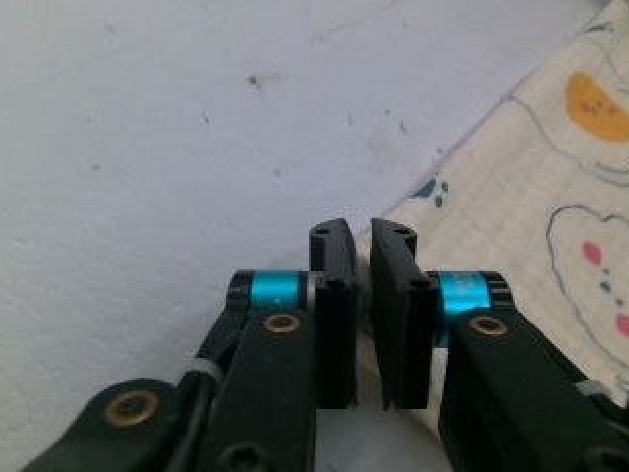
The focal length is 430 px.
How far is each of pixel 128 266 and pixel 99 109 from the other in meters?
0.06

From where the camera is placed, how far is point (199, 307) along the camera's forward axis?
0.11 m

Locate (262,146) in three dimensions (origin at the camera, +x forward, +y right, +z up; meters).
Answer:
(0.145, -0.018, 0.030)

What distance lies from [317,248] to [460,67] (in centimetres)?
14.1

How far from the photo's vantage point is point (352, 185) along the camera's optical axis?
14.4cm

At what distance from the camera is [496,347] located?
0.06 meters

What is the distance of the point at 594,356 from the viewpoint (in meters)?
0.12

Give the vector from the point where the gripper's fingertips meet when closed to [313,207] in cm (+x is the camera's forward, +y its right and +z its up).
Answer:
(2.3, -1.0, 1.7)

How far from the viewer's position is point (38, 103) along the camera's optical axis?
136 mm

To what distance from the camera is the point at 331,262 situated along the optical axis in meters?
0.08

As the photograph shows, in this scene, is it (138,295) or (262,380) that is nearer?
(262,380)

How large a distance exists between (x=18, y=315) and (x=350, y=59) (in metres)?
0.15

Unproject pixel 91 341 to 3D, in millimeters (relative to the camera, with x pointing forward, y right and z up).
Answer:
(103, -54, -25)

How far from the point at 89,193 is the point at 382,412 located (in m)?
0.10

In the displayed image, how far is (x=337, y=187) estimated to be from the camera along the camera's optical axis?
0.466 ft

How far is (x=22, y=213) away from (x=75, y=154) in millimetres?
24

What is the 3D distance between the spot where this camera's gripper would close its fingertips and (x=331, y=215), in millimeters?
27

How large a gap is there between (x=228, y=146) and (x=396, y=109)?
0.07 metres

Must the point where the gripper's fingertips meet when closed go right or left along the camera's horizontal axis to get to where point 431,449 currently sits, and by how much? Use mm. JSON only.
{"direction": "right", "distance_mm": 18}

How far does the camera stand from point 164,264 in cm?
11.7

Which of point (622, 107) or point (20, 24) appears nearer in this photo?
point (20, 24)

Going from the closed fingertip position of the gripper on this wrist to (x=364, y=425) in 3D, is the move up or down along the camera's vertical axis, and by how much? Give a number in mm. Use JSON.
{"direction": "down", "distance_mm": 40}

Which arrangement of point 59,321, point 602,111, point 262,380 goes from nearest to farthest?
point 262,380
point 59,321
point 602,111

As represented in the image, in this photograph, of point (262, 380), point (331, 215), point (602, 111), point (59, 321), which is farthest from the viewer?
point (602, 111)

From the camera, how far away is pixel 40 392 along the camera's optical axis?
0.313 ft

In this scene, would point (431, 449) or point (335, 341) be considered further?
point (431, 449)

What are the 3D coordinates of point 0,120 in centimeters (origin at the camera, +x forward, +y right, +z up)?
(13.0, -9.6, 3.5)
